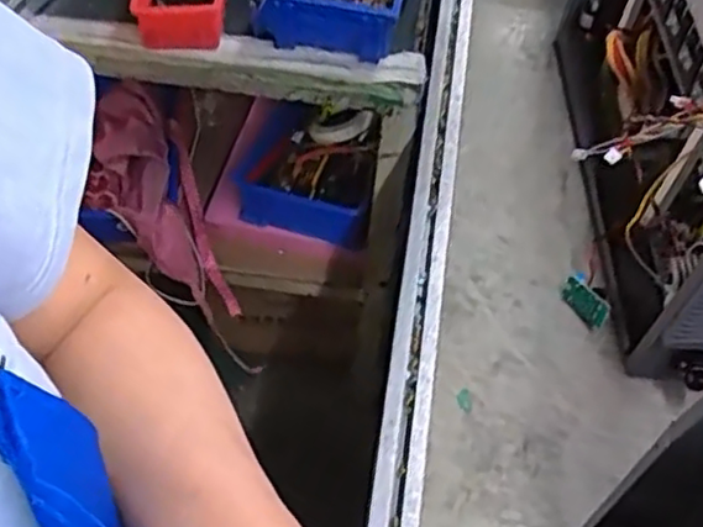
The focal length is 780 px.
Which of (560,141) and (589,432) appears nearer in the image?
(589,432)

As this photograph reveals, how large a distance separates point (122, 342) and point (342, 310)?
1.034 meters

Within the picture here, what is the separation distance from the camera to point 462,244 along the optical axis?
77.2 centimetres

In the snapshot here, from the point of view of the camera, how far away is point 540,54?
93.3 centimetres

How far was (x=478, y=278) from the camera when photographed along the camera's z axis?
29.44 inches

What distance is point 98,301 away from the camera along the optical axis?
349 mm

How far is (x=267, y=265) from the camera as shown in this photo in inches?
47.00

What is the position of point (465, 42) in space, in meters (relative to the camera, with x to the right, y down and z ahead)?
(0.133, -0.260, 0.962)

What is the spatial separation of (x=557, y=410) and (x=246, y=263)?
2.119 feet

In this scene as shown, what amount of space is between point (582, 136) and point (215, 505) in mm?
696

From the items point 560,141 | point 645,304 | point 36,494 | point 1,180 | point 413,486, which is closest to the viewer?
point 36,494

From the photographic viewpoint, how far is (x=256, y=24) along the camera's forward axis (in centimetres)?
89.2

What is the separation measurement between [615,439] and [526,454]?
2.91 inches

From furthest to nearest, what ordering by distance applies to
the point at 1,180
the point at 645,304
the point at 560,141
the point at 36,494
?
the point at 560,141, the point at 645,304, the point at 1,180, the point at 36,494

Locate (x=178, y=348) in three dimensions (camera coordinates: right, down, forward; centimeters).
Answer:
(-8.1, 4.0, 35.8)

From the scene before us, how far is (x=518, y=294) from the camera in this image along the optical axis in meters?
0.730

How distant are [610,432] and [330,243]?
56.6cm

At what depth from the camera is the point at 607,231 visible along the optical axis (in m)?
0.757

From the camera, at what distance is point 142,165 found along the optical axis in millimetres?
1088

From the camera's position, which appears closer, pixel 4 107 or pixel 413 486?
pixel 4 107

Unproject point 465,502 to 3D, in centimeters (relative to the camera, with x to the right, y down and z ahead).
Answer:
(9.0, 19.2, 61.5)

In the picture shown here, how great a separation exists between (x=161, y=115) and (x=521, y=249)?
0.669 metres

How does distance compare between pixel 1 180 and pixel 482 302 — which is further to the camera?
pixel 482 302
